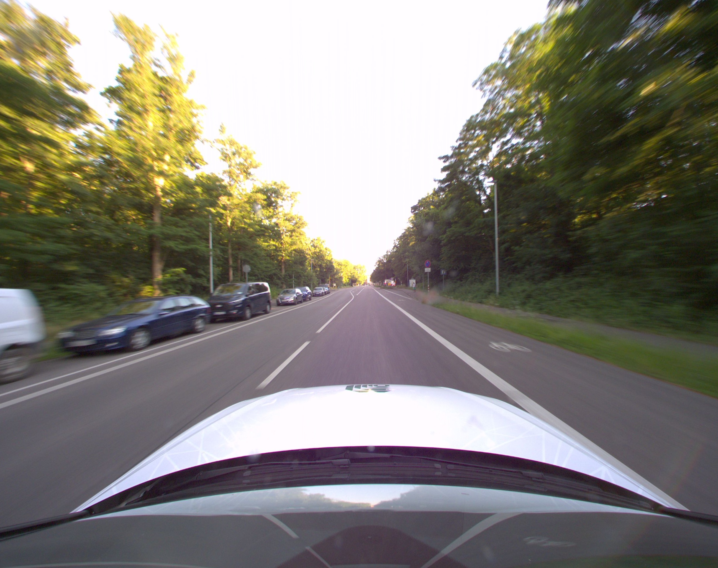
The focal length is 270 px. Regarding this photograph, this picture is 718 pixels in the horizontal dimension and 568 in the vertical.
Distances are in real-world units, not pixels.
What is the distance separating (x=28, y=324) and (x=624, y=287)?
1858cm

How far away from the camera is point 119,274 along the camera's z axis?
17.8 metres

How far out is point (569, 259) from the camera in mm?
18374

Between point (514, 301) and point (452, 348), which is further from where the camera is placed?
point (514, 301)

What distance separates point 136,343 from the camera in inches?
285

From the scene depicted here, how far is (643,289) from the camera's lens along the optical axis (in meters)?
10.6

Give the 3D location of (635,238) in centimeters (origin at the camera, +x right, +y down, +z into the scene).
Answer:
(1060, -169, 1047)

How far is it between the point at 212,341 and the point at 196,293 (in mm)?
21476

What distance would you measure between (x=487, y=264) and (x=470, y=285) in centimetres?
307

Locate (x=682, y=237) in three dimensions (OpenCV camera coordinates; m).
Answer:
(9.92, -1.39, 8.38)

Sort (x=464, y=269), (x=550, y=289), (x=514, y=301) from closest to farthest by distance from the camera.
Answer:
1. (x=550, y=289)
2. (x=514, y=301)
3. (x=464, y=269)

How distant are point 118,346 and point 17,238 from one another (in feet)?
24.7

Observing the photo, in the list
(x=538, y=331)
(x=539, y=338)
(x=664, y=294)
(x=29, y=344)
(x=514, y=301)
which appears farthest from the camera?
(x=514, y=301)

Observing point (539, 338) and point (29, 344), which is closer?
point (29, 344)

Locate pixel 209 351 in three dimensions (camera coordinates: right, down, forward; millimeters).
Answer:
(-3974, 1746, 6904)

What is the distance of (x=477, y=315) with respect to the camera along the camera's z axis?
1159 cm

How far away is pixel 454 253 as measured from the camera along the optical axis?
28.7m

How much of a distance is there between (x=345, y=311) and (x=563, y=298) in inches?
437

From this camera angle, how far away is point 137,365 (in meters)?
5.78

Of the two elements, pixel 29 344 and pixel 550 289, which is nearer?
pixel 29 344

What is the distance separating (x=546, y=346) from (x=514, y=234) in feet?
49.6

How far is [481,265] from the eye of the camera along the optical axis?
25735mm

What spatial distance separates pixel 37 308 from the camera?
18.6 feet
